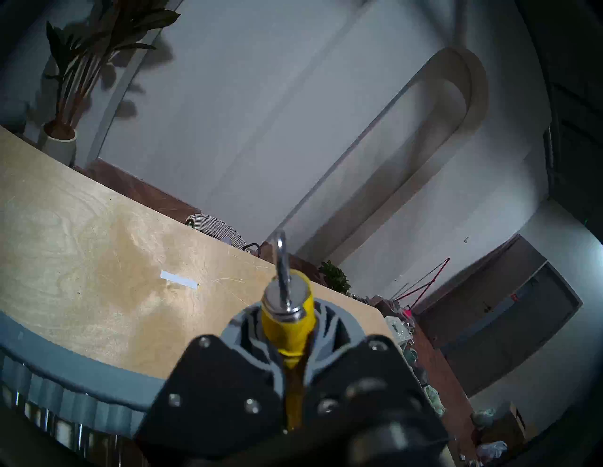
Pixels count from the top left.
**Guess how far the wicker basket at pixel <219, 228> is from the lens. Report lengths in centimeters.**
120.8

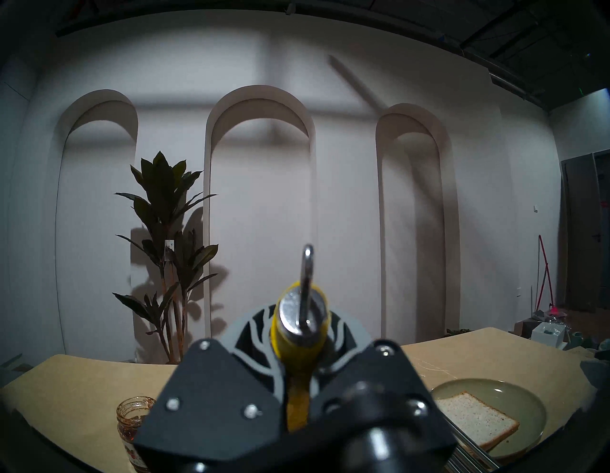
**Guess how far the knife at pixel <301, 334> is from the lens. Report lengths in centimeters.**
7.8

